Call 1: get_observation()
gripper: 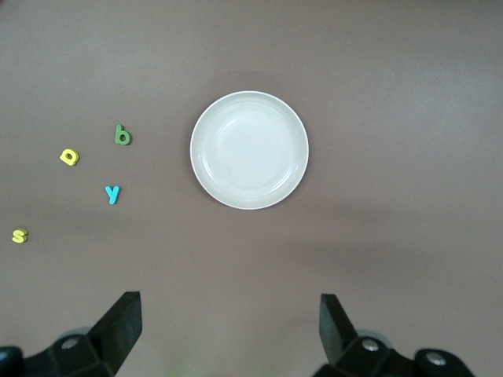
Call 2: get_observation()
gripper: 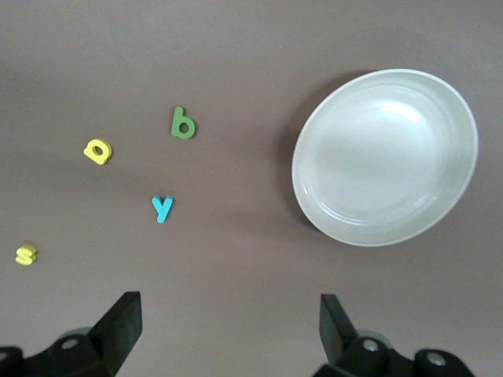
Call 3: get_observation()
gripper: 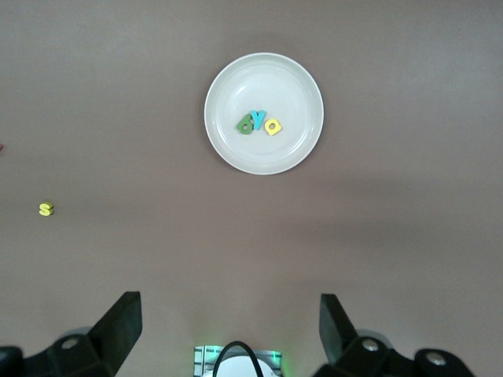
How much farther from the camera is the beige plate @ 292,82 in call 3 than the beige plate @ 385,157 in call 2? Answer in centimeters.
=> 16.0 cm
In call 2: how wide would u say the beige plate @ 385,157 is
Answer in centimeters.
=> 19.8 cm
